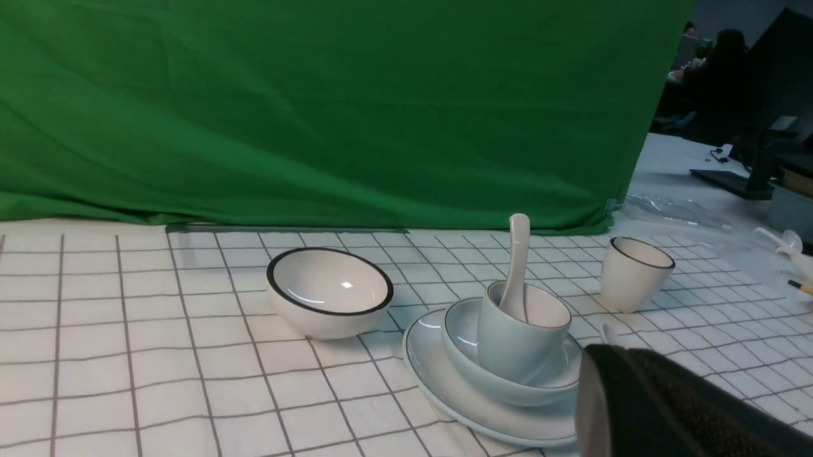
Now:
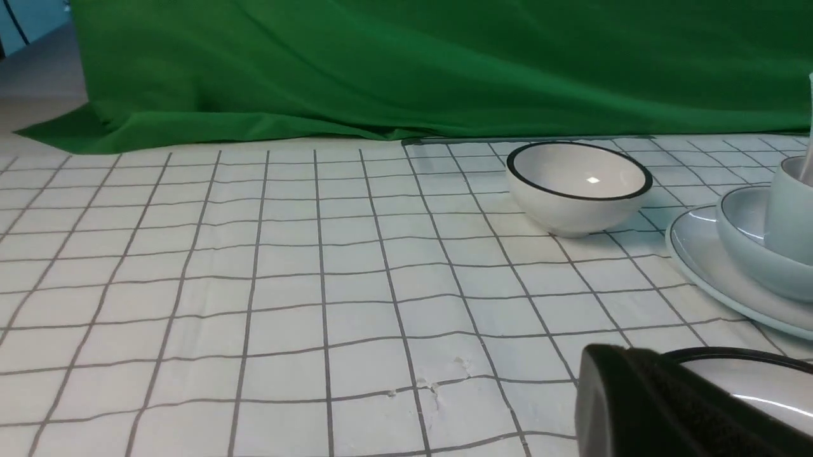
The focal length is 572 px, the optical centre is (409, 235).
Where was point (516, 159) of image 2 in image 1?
[275, 268]
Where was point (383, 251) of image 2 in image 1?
[130, 366]
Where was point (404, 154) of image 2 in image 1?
[167, 244]
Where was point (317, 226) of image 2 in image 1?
[55, 337]
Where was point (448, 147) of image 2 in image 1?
[216, 236]
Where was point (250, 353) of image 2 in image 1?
out of view
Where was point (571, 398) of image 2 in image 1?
out of view
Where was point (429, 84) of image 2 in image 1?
[197, 173]
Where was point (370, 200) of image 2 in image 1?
[122, 301]
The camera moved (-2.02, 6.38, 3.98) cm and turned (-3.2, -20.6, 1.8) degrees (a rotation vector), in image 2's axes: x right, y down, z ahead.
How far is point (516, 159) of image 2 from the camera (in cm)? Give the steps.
Match in image 1: (275, 268)
Lens distortion: small
Without the rotation = (275, 268) rotated by (3.2, 20.6, -1.8) degrees = (484, 236)
Shift in y = 236 - 159 = 77 px
Pixels from centre = 236 - 235 = 1 px
Depth = (focal length * move down - pixels from centre * move ahead) / shift = (572 * 6.38 - 1 * 3.98) / 77 = (3649.36 - 3.98) / 77 = 3645.38 / 77 = 47.3 cm
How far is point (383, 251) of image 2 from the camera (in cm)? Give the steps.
Match in image 1: (130, 366)
Lens distortion: small
Without the rotation = (130, 366) rotated by (3.2, 20.6, -1.8) degrees = (360, 326)
Shift in y = 326 - 251 = 75 px
Pixels from centre = 326 - 235 = 91 px
Depth = (focal length * move down - pixels from centre * move ahead) / shift = (572 * 6.38 - 91 * 3.98) / 75 = (3649.36 - 362.18) / 75 = 3287.18 / 75 = 43.8 cm
